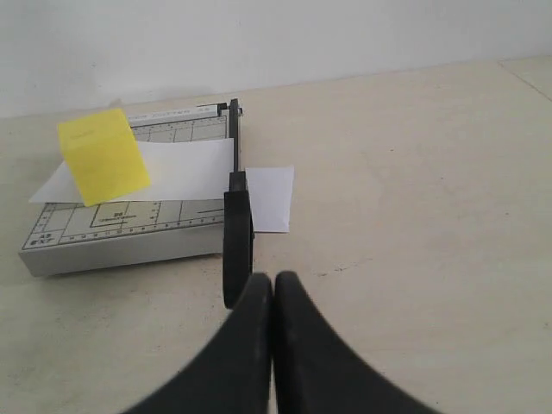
Query: closest to cam between the surface at (57, 33) and the surface at (74, 358)?
Result: The surface at (74, 358) is in front.
Query: closest to cam between the surface at (205, 260) and the surface at (47, 26)?
Result: The surface at (205, 260) is in front.
Query: closest to cam between the surface at (61, 42) and the surface at (538, 211)?
Result: The surface at (538, 211) is in front.
Query: How much distance lies between the surface at (61, 42) and the surface at (538, 211), point to point?
Result: That's roughly 64.2 centimeters.
Query: If I drew a straight line from the surface at (47, 26) to the surface at (74, 358), how long would it be?
Result: 49.8 centimeters or so.
Query: How much distance lies between the surface at (57, 33) and the surface at (353, 112), point to point?
Result: My estimate is 43.8 centimeters.
Query: At what distance from the camera does the surface at (353, 112) appear?
Result: Depth: 57.3 centimeters.
